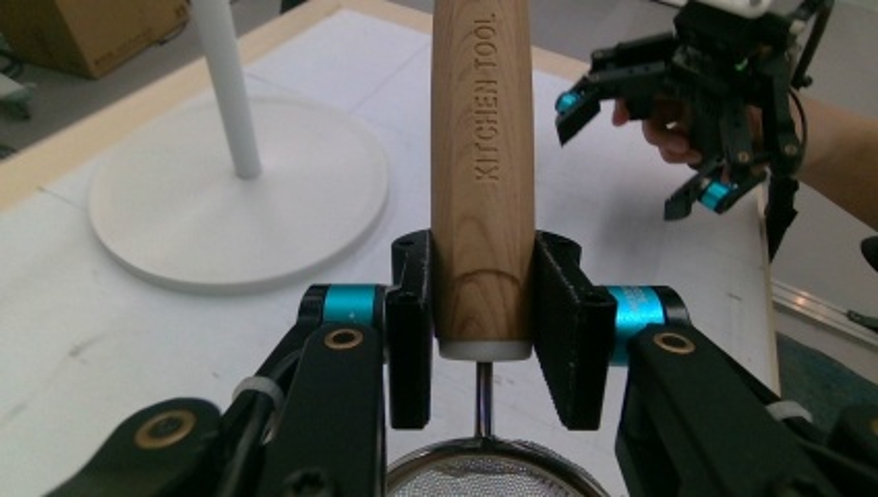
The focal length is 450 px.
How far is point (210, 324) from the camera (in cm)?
26.5
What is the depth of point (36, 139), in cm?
123.3
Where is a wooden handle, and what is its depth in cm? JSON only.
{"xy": [483, 92], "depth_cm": 9.5}
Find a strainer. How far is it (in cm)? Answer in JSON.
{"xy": [483, 464], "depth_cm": 9.1}
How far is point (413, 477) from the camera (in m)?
0.091
